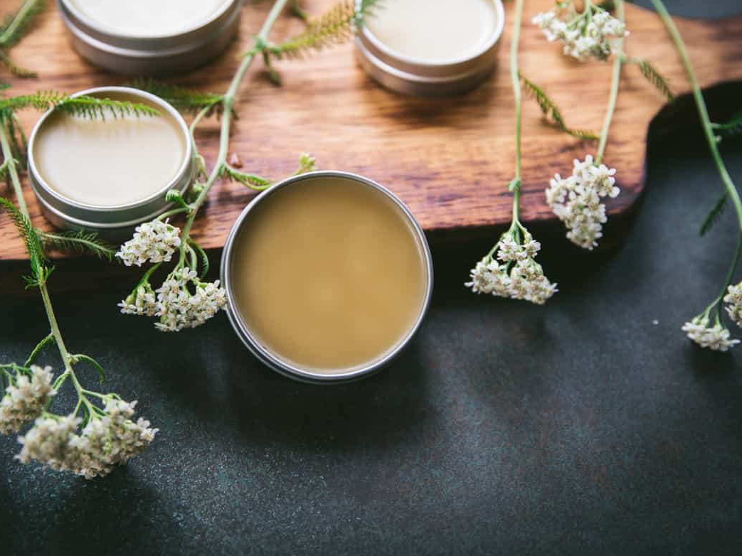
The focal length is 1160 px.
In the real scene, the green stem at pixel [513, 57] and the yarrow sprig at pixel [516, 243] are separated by 91 millimeters, point to point.
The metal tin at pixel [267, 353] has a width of 69 millimeters.
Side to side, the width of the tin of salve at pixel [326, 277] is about 71 millimeters.
